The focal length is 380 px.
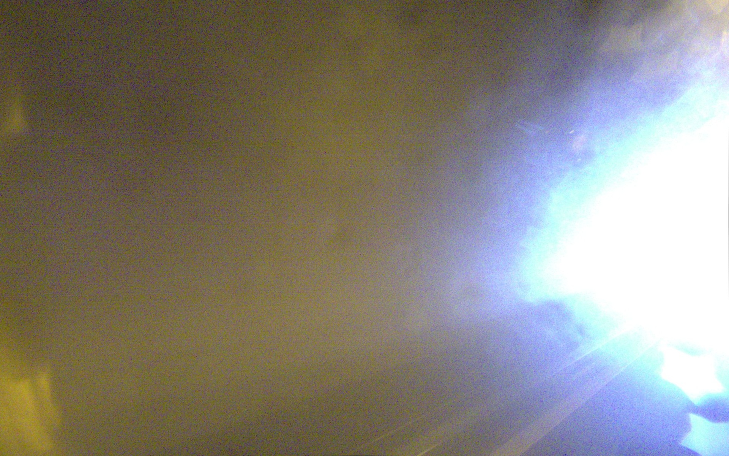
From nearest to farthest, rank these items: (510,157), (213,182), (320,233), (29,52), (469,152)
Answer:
(29,52), (213,182), (320,233), (469,152), (510,157)

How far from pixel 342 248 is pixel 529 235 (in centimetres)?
402

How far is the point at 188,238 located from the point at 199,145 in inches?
27.2

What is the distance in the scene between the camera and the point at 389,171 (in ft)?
13.9

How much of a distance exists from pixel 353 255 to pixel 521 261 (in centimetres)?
353

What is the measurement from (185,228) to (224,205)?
1.12ft

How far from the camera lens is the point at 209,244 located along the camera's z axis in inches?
116

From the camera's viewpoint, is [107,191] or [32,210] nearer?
[32,210]

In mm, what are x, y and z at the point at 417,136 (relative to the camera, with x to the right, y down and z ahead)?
(697, -1014, 4535)

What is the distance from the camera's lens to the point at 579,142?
7.79m

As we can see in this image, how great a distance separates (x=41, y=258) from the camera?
2.29 metres

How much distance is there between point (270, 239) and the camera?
330 centimetres

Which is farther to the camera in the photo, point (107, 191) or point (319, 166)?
point (319, 166)

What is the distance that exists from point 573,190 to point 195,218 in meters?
7.39

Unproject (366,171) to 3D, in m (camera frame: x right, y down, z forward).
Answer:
(0.07, -0.54, 4.03)

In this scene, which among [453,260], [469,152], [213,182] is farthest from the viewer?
[469,152]

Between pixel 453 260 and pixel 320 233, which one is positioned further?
pixel 453 260

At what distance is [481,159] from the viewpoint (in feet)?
18.0

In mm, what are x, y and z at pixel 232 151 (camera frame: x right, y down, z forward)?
(-1040, -573, 3095)

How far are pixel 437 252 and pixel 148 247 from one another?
3.23 m

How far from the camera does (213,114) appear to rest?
298 cm

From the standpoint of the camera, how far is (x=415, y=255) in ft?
14.6

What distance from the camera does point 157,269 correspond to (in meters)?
2.70
